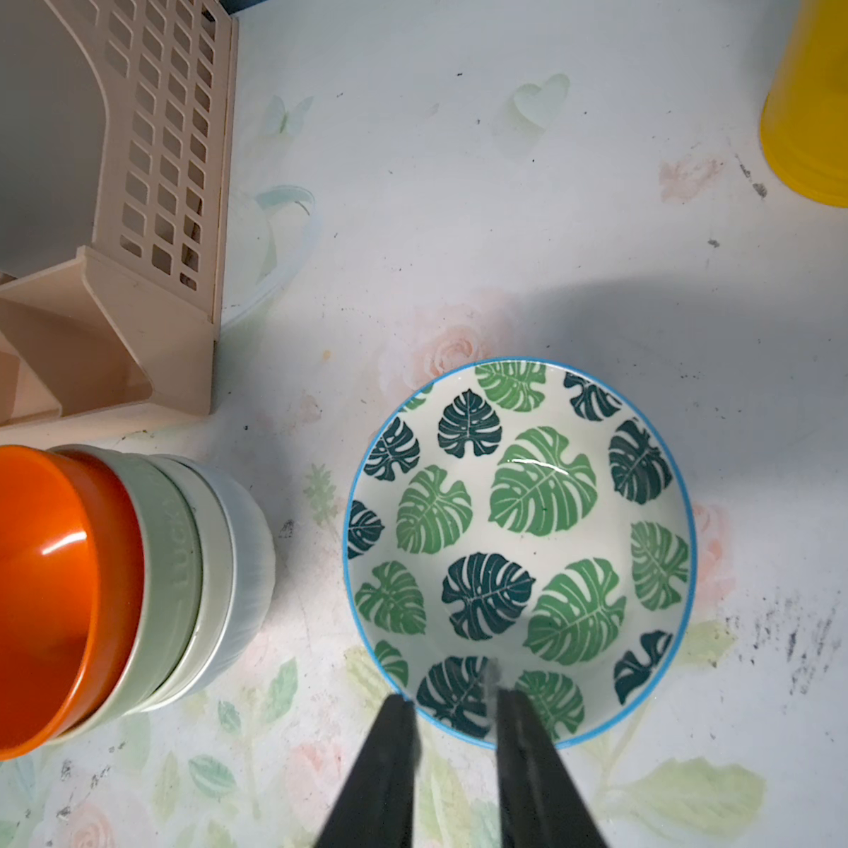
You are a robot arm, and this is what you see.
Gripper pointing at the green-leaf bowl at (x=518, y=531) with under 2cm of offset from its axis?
Nope.
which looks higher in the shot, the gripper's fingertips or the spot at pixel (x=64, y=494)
The spot at pixel (x=64, y=494).
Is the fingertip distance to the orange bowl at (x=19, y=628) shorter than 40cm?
Yep.
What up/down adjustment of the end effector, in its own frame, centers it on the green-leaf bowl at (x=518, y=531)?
Down 4.2cm.
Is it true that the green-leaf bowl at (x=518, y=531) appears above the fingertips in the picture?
Yep.
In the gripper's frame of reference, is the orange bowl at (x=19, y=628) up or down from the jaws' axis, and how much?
Down 8.4cm.
